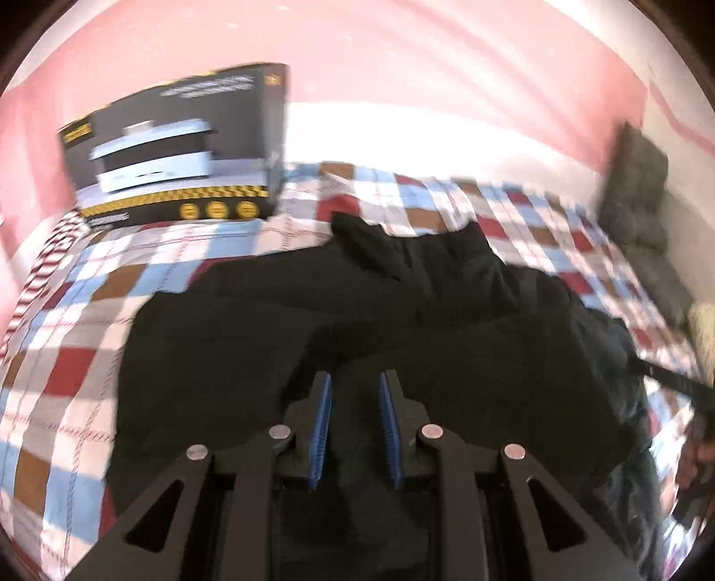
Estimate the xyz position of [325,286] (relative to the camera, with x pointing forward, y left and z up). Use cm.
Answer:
(24.8, 2.4, 1.8)

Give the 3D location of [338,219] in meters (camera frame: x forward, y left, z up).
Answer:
(0.309, 0.016, 0.102)

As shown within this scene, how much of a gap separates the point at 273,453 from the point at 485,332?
18.2 centimetres

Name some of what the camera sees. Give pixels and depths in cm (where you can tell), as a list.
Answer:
- checked bed cover (66,371)
- large black garment (276,339): 18.3 cm
- black product box (178,147): 28.8 cm

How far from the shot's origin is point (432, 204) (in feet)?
1.588

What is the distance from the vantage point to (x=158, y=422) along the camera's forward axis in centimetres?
12.6

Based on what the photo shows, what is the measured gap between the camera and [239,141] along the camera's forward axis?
30.2cm

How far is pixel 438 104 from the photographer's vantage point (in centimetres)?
44.8

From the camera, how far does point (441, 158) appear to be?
0.542 m

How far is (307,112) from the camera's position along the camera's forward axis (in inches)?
17.69

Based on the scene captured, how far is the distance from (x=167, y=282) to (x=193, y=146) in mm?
198

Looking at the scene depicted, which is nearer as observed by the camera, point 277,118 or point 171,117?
point 171,117

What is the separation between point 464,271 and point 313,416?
250mm

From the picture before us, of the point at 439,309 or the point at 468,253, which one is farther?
the point at 468,253

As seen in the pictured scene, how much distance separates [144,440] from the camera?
11.8 cm

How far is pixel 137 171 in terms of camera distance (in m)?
0.298

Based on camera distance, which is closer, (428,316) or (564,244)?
(428,316)

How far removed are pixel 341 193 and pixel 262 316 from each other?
0.325m
